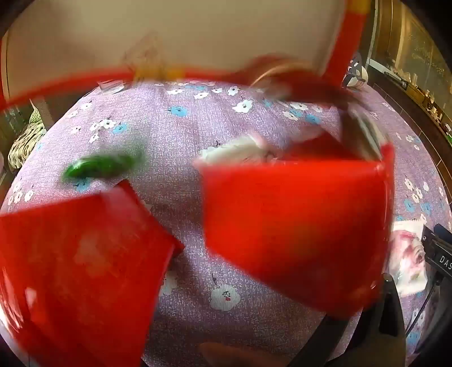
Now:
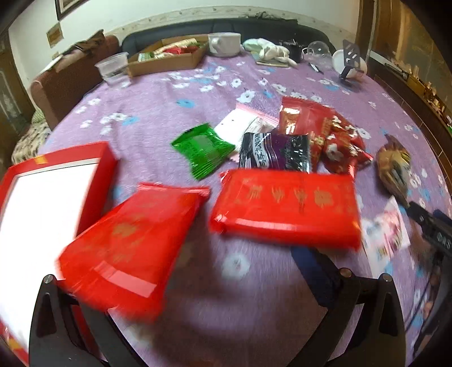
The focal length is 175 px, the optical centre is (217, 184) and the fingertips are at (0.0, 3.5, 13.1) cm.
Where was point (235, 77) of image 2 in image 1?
[231, 85]
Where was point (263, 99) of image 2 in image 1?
[262, 110]
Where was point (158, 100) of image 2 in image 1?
[150, 107]
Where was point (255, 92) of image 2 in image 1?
[252, 102]
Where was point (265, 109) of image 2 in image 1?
[264, 122]
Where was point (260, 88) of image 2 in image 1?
[258, 96]
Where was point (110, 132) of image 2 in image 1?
[98, 141]
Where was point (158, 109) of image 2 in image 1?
[149, 117]
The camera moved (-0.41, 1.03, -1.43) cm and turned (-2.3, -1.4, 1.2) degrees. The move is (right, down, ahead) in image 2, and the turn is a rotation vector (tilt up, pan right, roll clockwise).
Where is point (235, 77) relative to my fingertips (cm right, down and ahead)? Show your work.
Same point in image 1: (231, 85)
Lens distortion: too large to triangulate
Estimated depth ≈ 24.9 cm
Right of the camera ≈ 3.0 cm
Down from the camera ≈ -17.9 cm
From the fingertips = (right, down, depth) − fingertips = (3.0, -17.9, 24.9) − (0.0, 3.5, 13.1) = (3.0, -21.4, 11.8) cm
Between the fingers? no
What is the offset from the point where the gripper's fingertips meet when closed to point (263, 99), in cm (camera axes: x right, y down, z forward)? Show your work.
Same point in image 1: (262, 110)
Lens distortion: too large to triangulate
Estimated depth ≈ 20.3 cm
Right of the camera ≈ 6.1 cm
Down from the camera ≈ -11.2 cm
From the fingertips = (right, down, depth) − fingertips = (6.1, -11.2, 20.3) − (0.0, 3.5, 13.1) = (6.1, -14.7, 7.2) cm
Between the fingers? no
